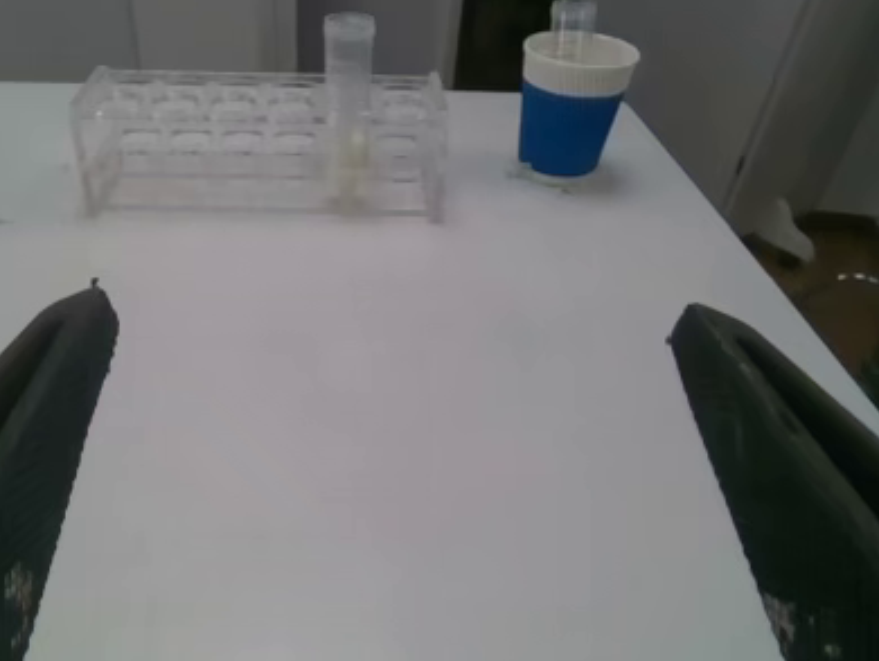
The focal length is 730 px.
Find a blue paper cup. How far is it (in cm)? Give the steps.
Pixel: (571, 89)
Endpoints: (524, 102), (616, 108)
Size in pixels = sqrt((616 - 524)**2 + (108 - 102)**2) = 92 px
Actual size ~ 6.2 cm
Depth = focal length * actual size / size in pixels = 730 * 6.2 / 92 = 49.2 cm
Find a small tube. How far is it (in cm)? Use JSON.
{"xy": [575, 10], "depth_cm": 51.5}
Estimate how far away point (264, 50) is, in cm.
110.9
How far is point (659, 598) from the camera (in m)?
0.276
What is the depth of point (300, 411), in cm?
35.0
